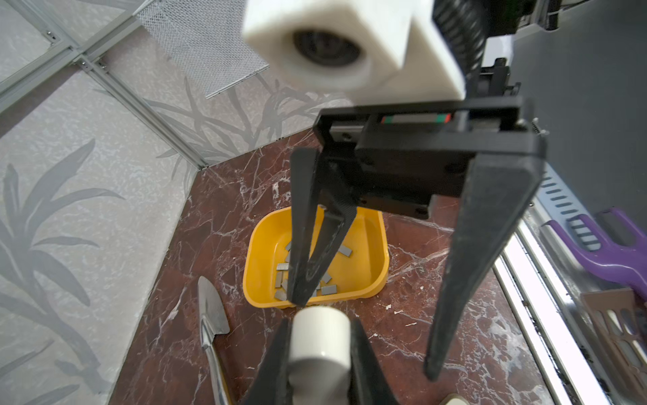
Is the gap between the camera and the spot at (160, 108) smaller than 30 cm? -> nope
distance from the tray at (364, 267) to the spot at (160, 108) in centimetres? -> 73.1 cm
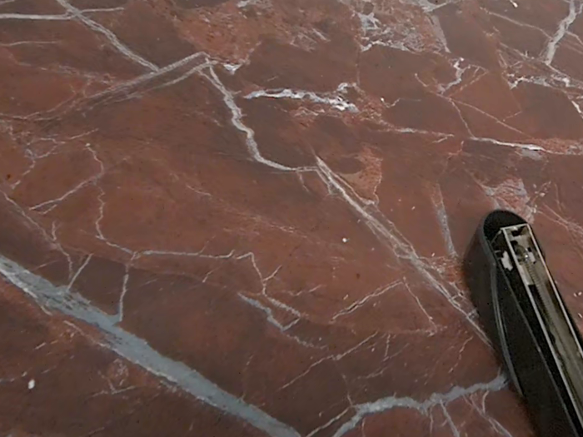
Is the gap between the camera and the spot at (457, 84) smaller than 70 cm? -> yep
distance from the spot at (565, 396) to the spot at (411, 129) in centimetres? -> 14.2 cm
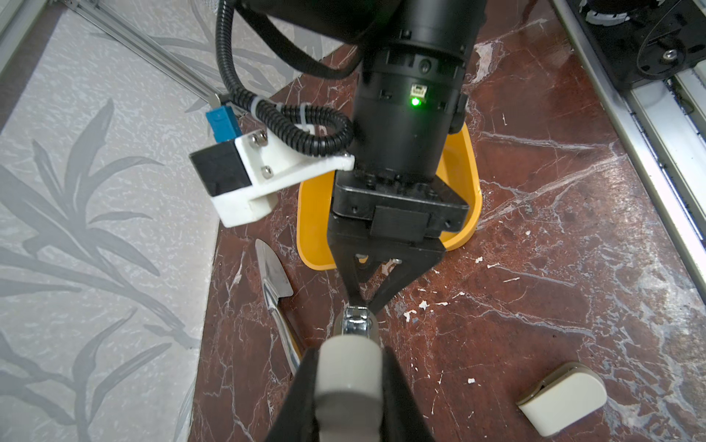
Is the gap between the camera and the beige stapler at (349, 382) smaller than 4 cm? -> nope
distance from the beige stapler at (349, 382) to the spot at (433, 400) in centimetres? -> 26.0 cm
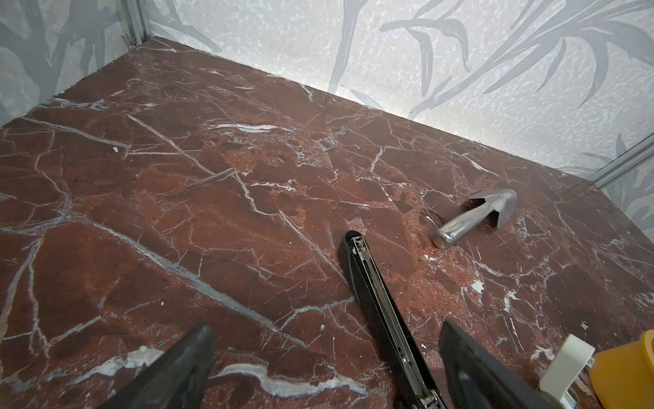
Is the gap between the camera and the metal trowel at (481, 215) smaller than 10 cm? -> nope
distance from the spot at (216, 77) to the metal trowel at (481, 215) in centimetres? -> 47.6 cm
